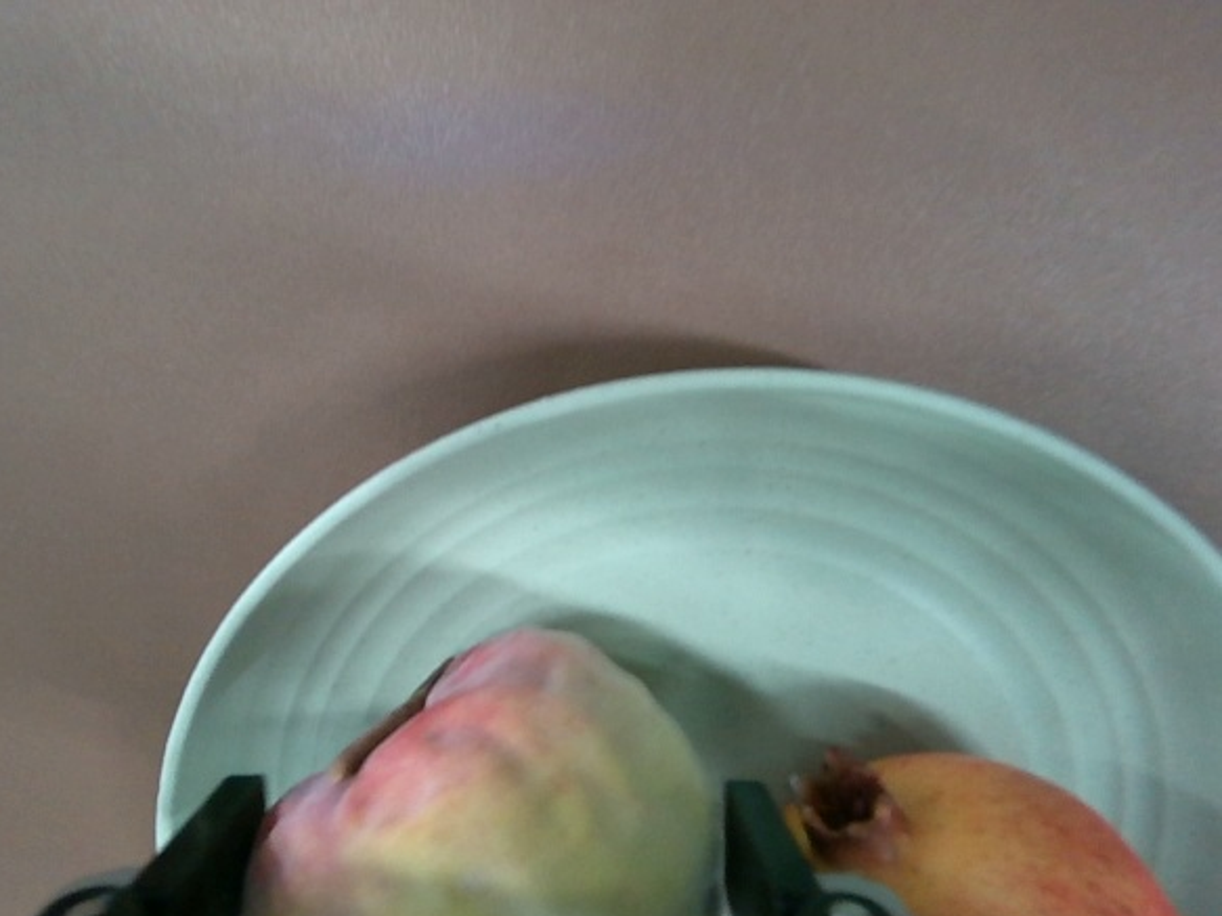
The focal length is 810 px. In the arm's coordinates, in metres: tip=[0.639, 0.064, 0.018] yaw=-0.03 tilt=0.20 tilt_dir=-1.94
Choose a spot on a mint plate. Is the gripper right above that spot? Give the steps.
Mint plate: at (719, 527)
Where the gripper would land: (514, 740)
Offset right in the picture ≈ 0.042 m
Offset up in the picture ≈ 0.055 m
Picture right, in the arm's axes = (cos(yaw), sin(yaw)) = (cos(-0.03), sin(-0.03)) = (1.000, -0.030)
Picture up, in the arm's axes = (-sin(yaw), cos(yaw)) = (0.030, 1.000)
Move = offset right × picture right + offset up × picture up = 0.042 × (1.000, -0.030) + 0.055 × (0.030, 1.000) = (0.044, 0.054) m
Goal = tip + move = (0.639, 0.064) + (0.044, 0.054) = (0.683, 0.118) m
Distance to move = √(0.044² + 0.054²) = 0.070 m
Lined up (within 0.02 m)? 0.070 ≥ 0.02, so no
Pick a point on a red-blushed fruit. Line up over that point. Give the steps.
Red-blushed fruit: at (1013, 849)
Where the gripper would land: (514, 740)
Offset right in the picture ≈ 0.085 m
Offset up in the picture ≈ 0.015 m (as if seen from straight overhead; perspective puts the point's pixel below the landing spot)
Picture right, in the arm's axes = (cos(yaw), sin(yaw)) = (cos(-0.03), sin(-0.03)) = (1.000, -0.030)
Picture up, in the arm's axes = (-sin(yaw), cos(yaw)) = (0.030, 1.000)
Move = offset right × picture right + offset up × picture up = 0.085 × (1.000, -0.030) + 0.015 × (0.030, 1.000) = (0.085, 0.012) m
Goal = tip + move = (0.639, 0.064) + (0.085, 0.012) = (0.724, 0.076) m
Distance to move = √(0.085² + 0.012²) = 0.086 m
Already lined up (within 0.02 m)? 0.086 ≥ 0.02, so no
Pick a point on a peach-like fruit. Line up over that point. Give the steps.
Peach-like fruit: at (502, 829)
Where the gripper would land: (514, 740)
Offset right in the picture ≈ 0.005 m
Offset up in the picture ≈ 0.026 m (as if seen from straight overhead; perspective puts the point's pixel below the landing spot)
Picture right, in the arm's axes = (cos(yaw), sin(yaw)) = (cos(-0.03), sin(-0.03)) = (1.000, -0.030)
Picture up, in the arm's axes = (-sin(yaw), cos(yaw)) = (0.030, 1.000)
Move = offset right × picture right + offset up × picture up = 0.005 × (1.000, -0.030) + 0.026 × (0.030, 1.000) = (0.006, 0.026) m
Goal = tip + move = (0.639, 0.064) + (0.006, 0.026) = (0.645, 0.090) m
Distance to move = √(0.006² + 0.026²) = 0.027 m
Already lined up (within 0.02 m)? 0.027 ≥ 0.02, so no
